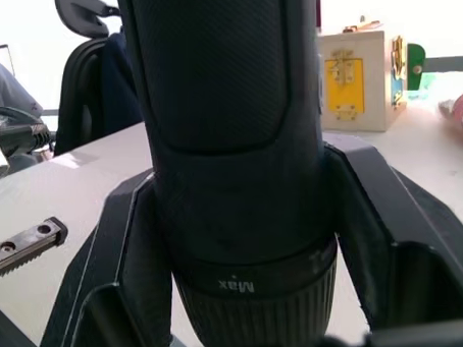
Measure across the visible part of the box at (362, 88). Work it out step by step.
Actual span ~ 12.7 cm
Edge pixels: (362, 31), (362, 130)
Span in pixels = 130 - 31 = 99 px
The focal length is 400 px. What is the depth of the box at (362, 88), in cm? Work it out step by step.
Depth = focal length * actual span / span in pixels = 400 * 12.7 / 99 = 51.3 cm
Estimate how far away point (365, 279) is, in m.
0.065
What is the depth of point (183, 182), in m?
0.074
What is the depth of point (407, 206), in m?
0.063
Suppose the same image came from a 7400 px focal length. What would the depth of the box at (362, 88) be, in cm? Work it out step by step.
Depth = focal length * actual span / span in pixels = 7400 * 12.7 / 99 = 949.3 cm
